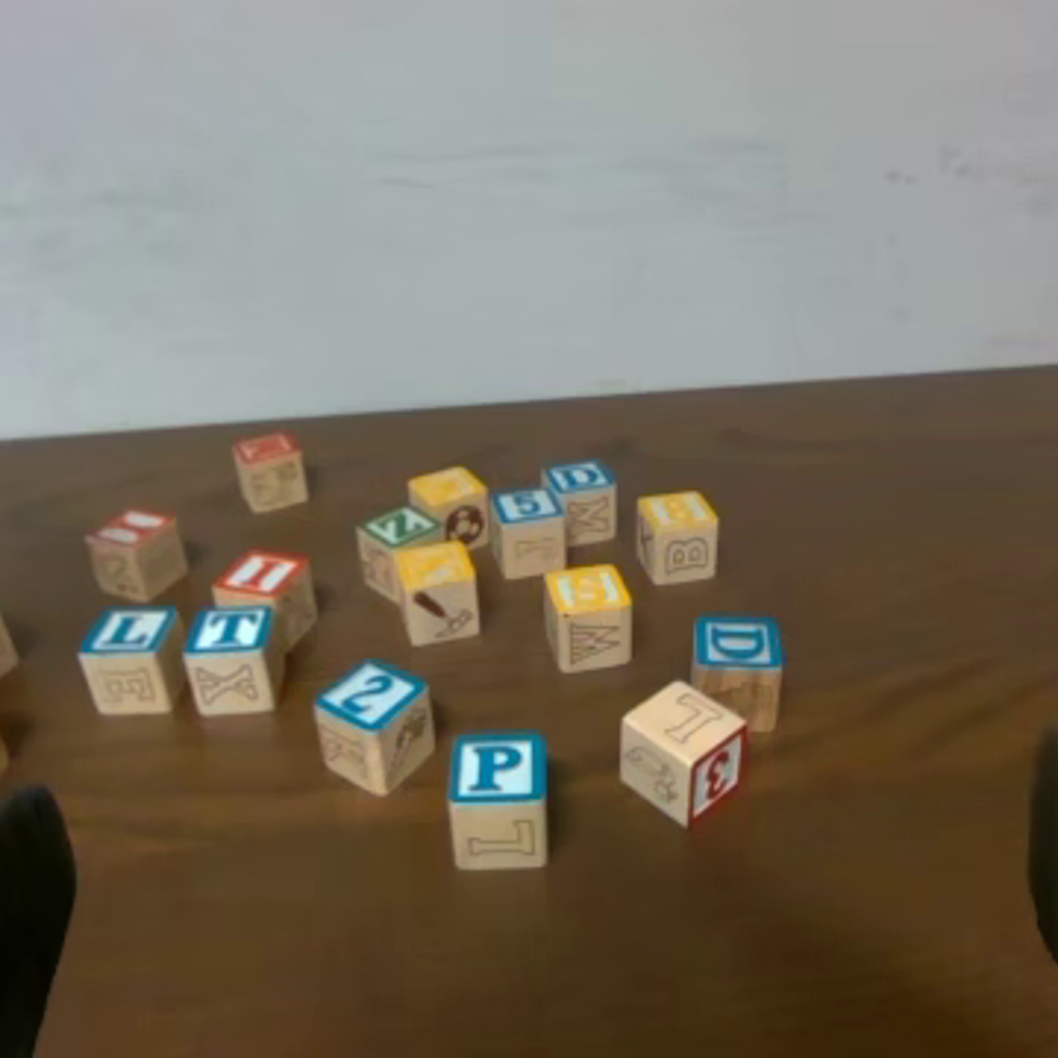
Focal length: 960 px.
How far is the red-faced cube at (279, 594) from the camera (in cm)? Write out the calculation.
Actual span ~ 4.1 cm
Endpoints: (236, 564), (315, 619)
Apparent span = sqrt((315 - 236)**2 + (619 - 564)**2) = 96 px
Depth = focal length * actual span / apparent span = 960 * 4.1 / 96 = 41.0 cm
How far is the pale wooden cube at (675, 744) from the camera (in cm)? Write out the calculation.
Actual span ~ 4.2 cm
Endpoints: (633, 712), (733, 789)
Apparent span = sqrt((733 - 633)**2 + (789 - 712)**2) = 126 px
Depth = focal length * actual span / apparent span = 960 * 4.2 / 126 = 32.0 cm
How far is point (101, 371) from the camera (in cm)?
58.7
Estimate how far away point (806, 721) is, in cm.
35.6
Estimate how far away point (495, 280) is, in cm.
58.8
